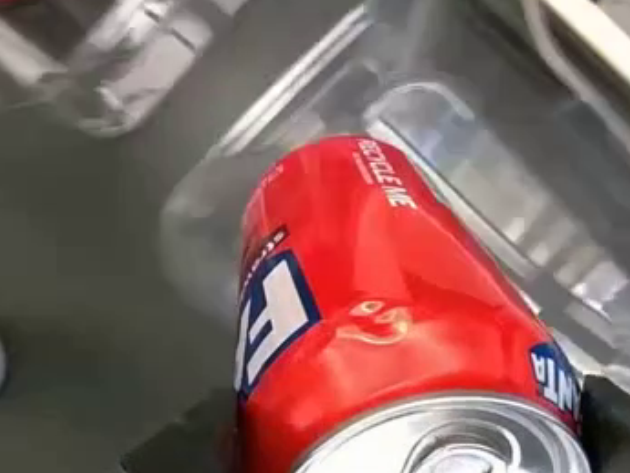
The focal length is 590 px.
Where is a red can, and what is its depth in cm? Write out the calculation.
Pixel: (373, 274)
Endpoints: (236, 385), (574, 370)
Apparent size = √((574 - 236)² + (385 - 370)²) = 338 px
Real size ≈ 6.0 cm
Distance from the camera = focal length · real size / apparent size = 590 · 6.0 / 338 = 10.5 cm
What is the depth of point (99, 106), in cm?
32.5
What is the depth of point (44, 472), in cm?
33.7
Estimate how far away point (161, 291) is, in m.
0.33
